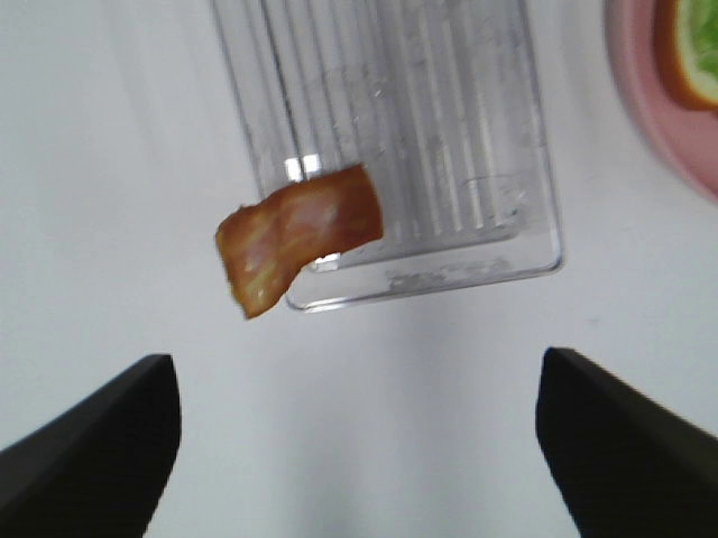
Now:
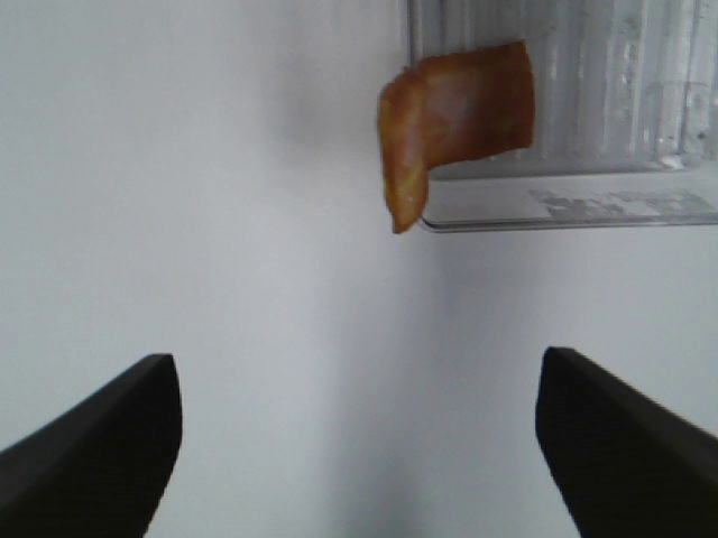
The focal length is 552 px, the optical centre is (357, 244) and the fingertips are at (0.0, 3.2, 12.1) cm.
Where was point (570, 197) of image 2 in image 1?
[411, 273]
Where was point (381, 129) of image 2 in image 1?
[220, 250]
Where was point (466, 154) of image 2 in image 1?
[335, 249]
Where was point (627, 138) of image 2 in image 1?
[454, 223]
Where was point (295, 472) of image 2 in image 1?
out of view
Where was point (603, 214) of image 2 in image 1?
[427, 284]
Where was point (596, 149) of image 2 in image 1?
[434, 233]
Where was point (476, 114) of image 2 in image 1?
[336, 220]
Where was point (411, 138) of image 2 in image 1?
[254, 250]
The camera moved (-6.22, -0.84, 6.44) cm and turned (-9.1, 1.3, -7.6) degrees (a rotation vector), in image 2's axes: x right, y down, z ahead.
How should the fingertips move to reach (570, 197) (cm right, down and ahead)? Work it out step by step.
In image 1: (411, 273)
Lens distortion: small
Corrected for the turn = (411, 273) rotated by (9.1, -1.3, 7.6) degrees = (400, 191)
Parallax in x = 400 - 570 = -170 px
Pixels from centre = 400 - 357 = 43 px
Depth = (focal length · move right - pixels from centre · move ahead) / parallax = (552 · (-6.22) - 43 · 6.44) / (-170) = (-3433.44 - 276.92) / (-170) = -3710.36 / (-170) = 21.8 cm
Right of the camera = (x - centre x) · depth / focal length = (570 - 357) · 21.8 / 552 = 8.4 cm
Down from the camera = (y - centre y) · depth / focal length = (197 - 244) · 21.8 / 552 = -1.9 cm
From the fingertips = (right, down, depth) - fingertips = (8.4, -1.9, 21.8) - (0.0, 3.2, 12.1) = (8.4, -5.1, 9.7) cm
Is that point where the fingertips would close? no
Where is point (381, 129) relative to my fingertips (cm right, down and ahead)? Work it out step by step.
In image 1: (220, 250)
Lens distortion: small
Corrected for the turn = (220, 250) rotated by (9.1, -1.3, 7.6) degrees = (211, 142)
Parallax in x = 211 - 381 = -170 px
Pixels from centre = 211 - 357 = -146 px
Depth = (focal length · move right - pixels from centre · move ahead) / parallax = (552 · (-6.22) - (-146) · 6.44) / (-170) = (-3433.44 - (-940.24)) / (-170) = -2493.2 / (-170) = 14.7 cm
Right of the camera = (x - centre x) · depth / focal length = (381 - 357) · 14.7 / 552 = 0.6 cm
Down from the camera = (y - centre y) · depth / focal length = (129 - 244) · 14.7 / 552 = -3.1 cm
From the fingertips = (right, down, depth) - fingertips = (0.6, -3.1, 14.7) - (0.0, 3.2, 12.1) = (0.6, -6.3, 2.6) cm
Is that point where the fingertips would close? no
